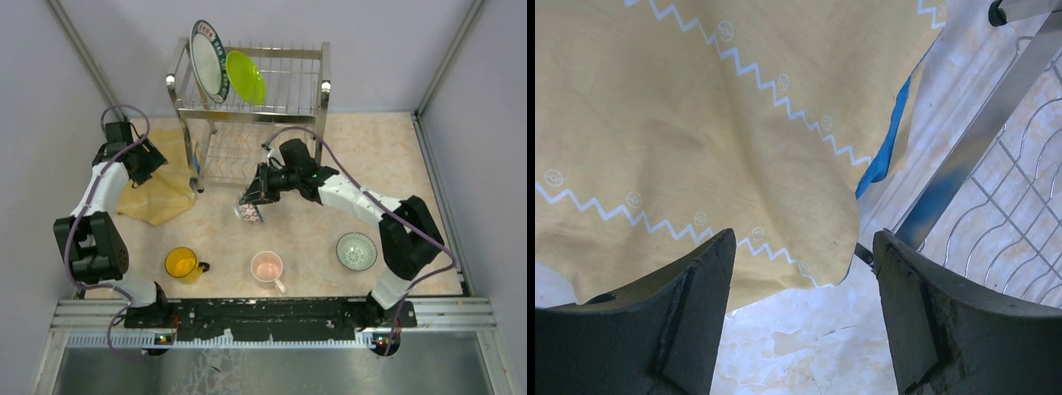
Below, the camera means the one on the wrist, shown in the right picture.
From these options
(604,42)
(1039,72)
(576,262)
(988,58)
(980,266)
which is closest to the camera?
(604,42)

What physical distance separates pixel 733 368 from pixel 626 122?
0.23 meters

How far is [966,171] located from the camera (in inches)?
9.74

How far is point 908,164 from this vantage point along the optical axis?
0.31 m

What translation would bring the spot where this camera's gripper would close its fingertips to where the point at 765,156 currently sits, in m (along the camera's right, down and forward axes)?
(-0.026, -0.047, 0.070)

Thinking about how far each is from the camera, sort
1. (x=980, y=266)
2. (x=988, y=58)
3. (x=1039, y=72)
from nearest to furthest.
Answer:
(x=1039, y=72) < (x=988, y=58) < (x=980, y=266)

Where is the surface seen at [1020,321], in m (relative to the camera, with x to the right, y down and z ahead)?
(0.033, 0.019, 0.048)

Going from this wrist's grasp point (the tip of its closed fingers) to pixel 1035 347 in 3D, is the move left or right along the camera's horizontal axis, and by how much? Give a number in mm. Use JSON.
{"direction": "right", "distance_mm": 35}

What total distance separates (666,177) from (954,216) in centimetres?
29.5

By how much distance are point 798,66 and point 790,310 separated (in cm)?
21.6

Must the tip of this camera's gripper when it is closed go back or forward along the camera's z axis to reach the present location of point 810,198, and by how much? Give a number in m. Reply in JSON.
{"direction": "forward", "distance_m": 0.080}

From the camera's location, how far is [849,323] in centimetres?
33.8

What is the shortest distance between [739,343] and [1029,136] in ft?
1.26

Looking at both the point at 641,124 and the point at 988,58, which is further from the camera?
the point at 988,58

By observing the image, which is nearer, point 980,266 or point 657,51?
point 657,51

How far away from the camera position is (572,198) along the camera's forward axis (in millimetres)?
209

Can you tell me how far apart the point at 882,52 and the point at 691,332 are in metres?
0.23

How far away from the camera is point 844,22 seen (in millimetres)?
239

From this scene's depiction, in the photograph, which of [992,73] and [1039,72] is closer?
[1039,72]

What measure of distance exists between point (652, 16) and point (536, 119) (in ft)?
0.32

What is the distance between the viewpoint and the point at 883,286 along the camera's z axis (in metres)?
0.13

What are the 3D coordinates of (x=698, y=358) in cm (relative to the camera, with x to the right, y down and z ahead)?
(-3.3, 5.0, 10.0)

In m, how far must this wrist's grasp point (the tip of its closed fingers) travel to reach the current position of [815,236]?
0.09

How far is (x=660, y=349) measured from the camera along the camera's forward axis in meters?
0.07

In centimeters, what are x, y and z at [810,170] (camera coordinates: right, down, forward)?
(0.5, -2.0, 23.0)

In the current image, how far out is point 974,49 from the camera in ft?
1.00

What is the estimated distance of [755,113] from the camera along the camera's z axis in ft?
0.69
